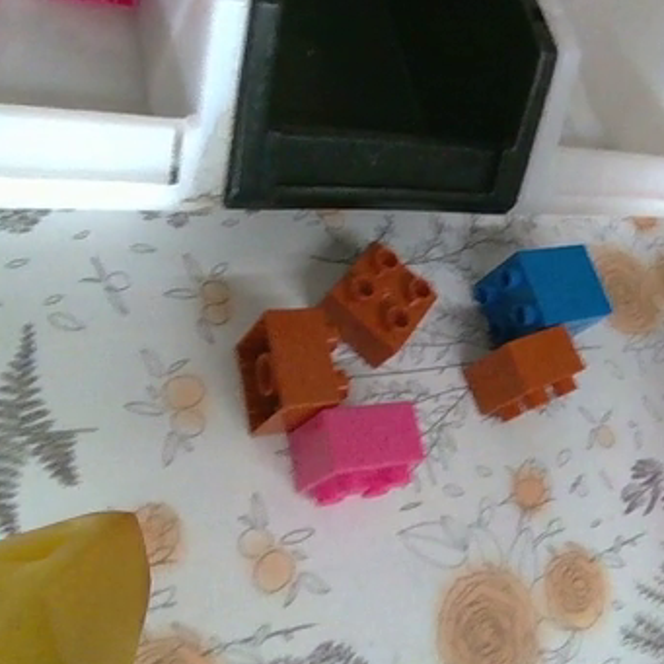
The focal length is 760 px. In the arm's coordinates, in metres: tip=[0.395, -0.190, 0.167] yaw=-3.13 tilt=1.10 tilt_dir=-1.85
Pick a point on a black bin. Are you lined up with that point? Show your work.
Black bin: pixel (374, 164)
Going straight down, the gripper lands at: (160, 657)
Offset right in the image ≈ 0.038 m
Offset up in the image ≈ 0.155 m
Image right, in the arm's axes = (cos(yaw), sin(yaw)) = (cos(-3.13), sin(-3.13)) = (-1.000, -0.012)
Image up, in the arm's axes = (-sin(yaw), cos(yaw)) = (0.012, -1.000)
Move = offset right × image right + offset up × image up = 0.038 × (-1.000, -0.012) + 0.155 × (0.012, -1.000) = (-0.036, -0.155) m
Goal = tip + move = (0.395, -0.190) + (-0.036, -0.155) = (0.359, -0.345) m
Length of the move = √((-0.036)² + (-0.155)²) = 0.159 m
Lined up (within 0.02 m)? 0.159 ≥ 0.02, so no
